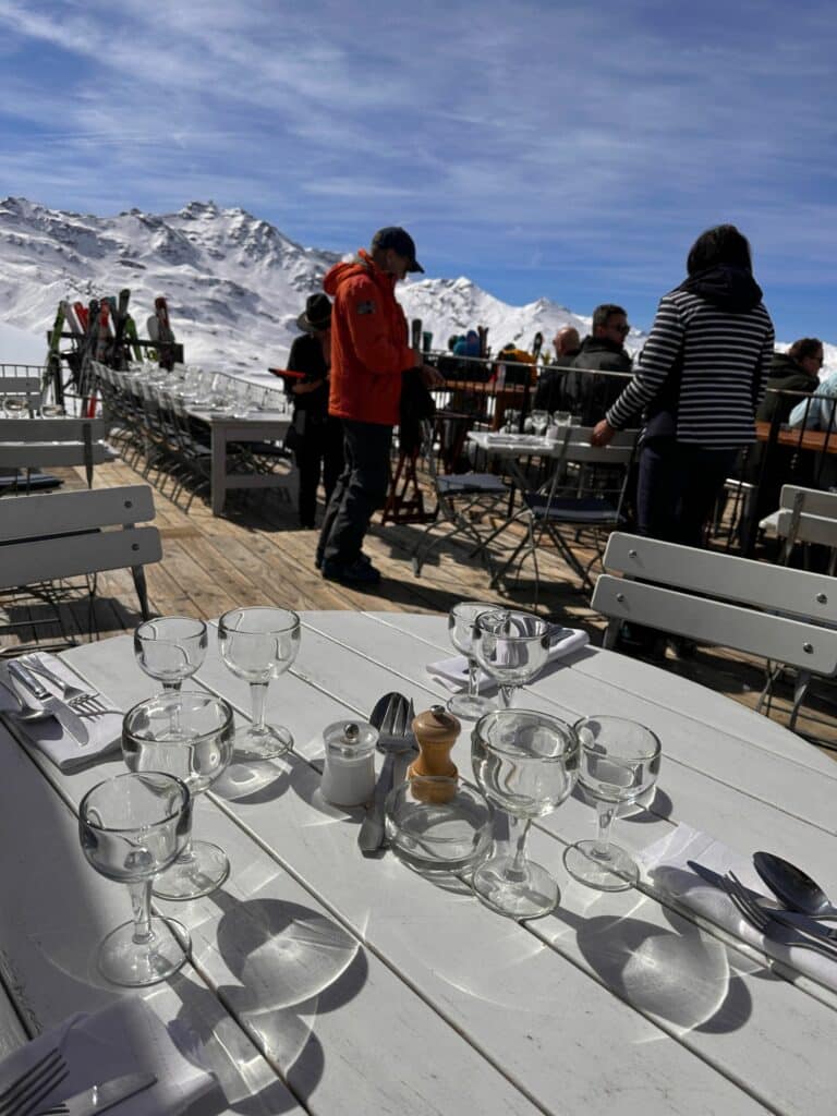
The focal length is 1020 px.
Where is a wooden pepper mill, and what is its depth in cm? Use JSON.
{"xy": [435, 753], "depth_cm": 77.4}
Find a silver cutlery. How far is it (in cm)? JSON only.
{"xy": [391, 750], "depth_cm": 84.3}
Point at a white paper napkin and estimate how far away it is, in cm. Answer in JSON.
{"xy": [460, 663], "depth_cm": 105.5}
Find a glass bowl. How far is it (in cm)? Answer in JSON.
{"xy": [437, 824], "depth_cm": 74.5}
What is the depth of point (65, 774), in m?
0.804
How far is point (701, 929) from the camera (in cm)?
68.6
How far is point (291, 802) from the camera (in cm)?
78.4
